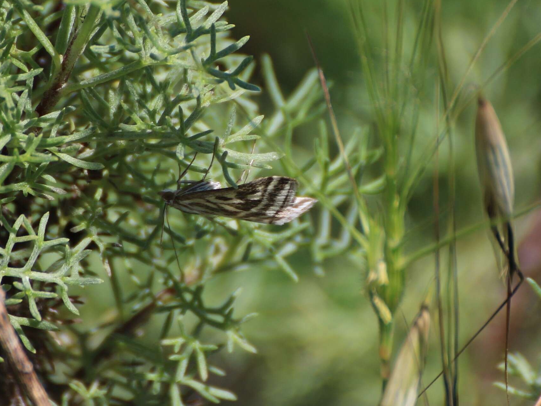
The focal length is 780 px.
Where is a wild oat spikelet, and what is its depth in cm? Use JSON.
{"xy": [495, 177], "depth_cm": 8.7}
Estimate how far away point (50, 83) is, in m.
0.084
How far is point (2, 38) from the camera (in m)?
0.083
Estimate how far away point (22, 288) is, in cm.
8.1
